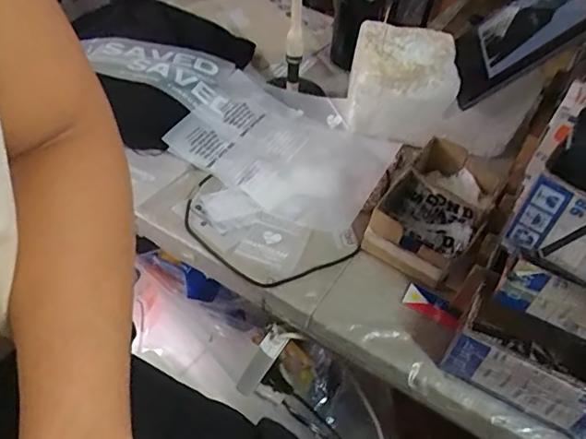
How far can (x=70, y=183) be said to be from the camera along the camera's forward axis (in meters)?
0.312

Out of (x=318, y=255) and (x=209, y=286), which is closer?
(x=318, y=255)

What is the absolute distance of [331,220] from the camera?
0.667 meters

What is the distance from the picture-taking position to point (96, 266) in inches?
12.19

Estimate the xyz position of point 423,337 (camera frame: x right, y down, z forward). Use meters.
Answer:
(0.139, 0.126, 0.568)

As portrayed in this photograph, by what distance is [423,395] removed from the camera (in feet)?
1.754

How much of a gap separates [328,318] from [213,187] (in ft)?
0.791

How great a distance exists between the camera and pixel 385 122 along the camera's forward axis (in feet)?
2.541

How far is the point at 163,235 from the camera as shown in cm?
64.3

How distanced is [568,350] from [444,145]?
0.296 meters

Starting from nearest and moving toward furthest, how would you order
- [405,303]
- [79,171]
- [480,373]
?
1. [79,171]
2. [480,373]
3. [405,303]

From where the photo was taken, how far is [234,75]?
808 mm

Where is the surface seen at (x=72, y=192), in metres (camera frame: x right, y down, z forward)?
(-0.130, -0.016, 0.312)

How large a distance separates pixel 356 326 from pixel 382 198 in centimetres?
18.1

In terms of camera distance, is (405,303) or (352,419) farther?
(352,419)

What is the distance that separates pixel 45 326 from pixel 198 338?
0.515 m

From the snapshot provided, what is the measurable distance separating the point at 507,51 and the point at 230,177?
41.7cm

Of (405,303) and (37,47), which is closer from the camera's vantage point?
(37,47)

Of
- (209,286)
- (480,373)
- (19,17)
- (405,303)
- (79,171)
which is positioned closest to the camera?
(19,17)

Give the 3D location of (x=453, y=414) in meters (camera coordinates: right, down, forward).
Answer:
(0.158, 0.192, 0.523)

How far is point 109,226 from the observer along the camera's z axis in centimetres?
32.3

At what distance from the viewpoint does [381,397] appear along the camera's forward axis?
86.9cm

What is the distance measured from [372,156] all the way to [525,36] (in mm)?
259
